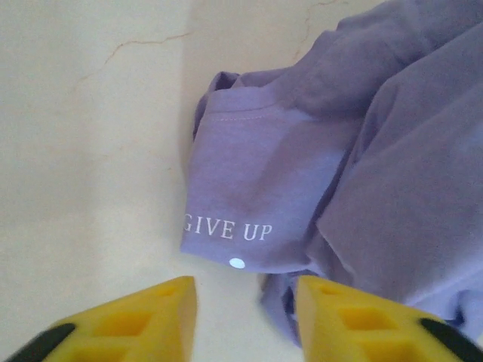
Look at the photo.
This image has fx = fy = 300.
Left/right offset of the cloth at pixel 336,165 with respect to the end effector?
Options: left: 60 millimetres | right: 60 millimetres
right: 60 millimetres
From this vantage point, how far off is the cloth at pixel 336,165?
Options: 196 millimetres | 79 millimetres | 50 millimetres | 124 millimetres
196 millimetres
